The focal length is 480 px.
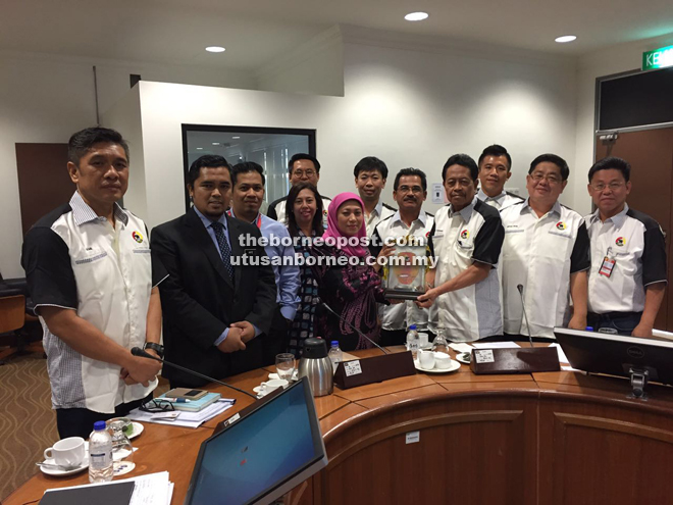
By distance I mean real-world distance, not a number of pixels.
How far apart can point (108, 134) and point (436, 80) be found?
4045mm

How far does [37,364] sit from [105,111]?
2.89 metres

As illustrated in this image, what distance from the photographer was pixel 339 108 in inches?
183

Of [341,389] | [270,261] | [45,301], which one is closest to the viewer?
[45,301]

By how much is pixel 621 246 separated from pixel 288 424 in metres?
2.34

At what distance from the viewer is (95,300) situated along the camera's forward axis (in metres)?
1.72

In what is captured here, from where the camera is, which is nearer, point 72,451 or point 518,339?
point 72,451

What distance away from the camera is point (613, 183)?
264 centimetres

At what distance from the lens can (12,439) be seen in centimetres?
330

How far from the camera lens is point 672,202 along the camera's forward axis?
16.5ft

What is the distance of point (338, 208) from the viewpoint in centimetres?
271

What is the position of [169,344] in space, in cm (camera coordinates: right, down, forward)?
(-75, 41, 216)

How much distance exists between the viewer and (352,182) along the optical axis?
4.81 metres

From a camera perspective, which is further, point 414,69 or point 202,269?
point 414,69

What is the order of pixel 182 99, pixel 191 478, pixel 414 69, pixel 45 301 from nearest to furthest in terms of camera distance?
pixel 191 478 → pixel 45 301 → pixel 182 99 → pixel 414 69

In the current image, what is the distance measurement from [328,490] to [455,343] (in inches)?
45.0

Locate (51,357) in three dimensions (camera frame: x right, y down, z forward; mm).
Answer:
(-1023, 377, 1734)

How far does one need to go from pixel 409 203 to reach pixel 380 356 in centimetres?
128

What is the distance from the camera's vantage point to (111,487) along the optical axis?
1.24 meters

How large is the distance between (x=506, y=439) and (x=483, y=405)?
182mm

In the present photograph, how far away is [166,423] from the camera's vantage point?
163cm

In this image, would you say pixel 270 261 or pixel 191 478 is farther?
pixel 270 261

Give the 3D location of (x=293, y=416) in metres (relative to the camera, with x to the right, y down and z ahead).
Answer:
(-0.10, 0.38, 1.11)
